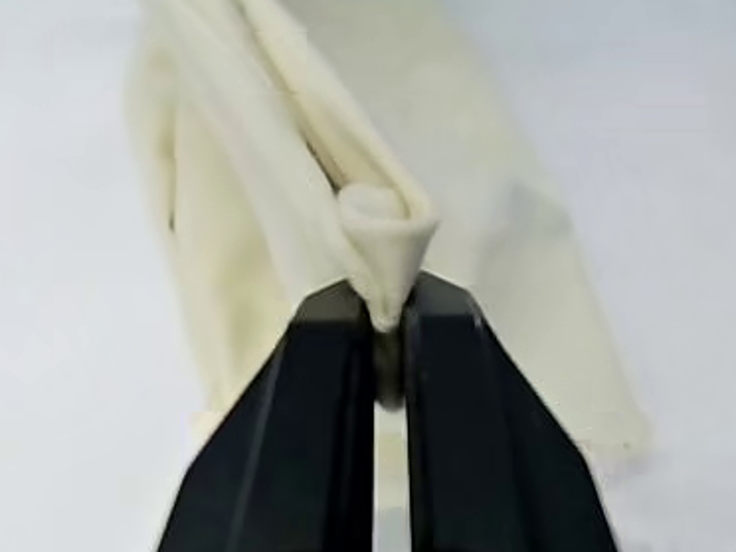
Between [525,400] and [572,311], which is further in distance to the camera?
[572,311]

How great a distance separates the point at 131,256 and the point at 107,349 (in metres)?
0.039

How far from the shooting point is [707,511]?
0.542 feet

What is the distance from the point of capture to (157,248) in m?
0.239

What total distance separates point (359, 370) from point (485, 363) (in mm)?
15

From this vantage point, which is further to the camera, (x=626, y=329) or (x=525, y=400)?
(x=626, y=329)

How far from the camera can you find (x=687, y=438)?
17.7 centimetres

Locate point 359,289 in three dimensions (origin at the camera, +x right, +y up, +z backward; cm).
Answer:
(-0.1, -0.2, -8.4)

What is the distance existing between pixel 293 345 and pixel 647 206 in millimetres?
195

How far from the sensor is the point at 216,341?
20.9cm

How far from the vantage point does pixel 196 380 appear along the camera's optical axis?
207 millimetres

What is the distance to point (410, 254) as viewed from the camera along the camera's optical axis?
0.085 m

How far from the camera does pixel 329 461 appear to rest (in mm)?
62

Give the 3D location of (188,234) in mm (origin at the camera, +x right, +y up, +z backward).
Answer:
(-67, 16, -236)

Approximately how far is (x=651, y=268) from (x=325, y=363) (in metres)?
0.177

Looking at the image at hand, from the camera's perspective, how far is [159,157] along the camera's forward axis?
0.261m

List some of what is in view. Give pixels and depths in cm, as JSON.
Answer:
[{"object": "T-shirt", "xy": [374, 224], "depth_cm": 8.7}]
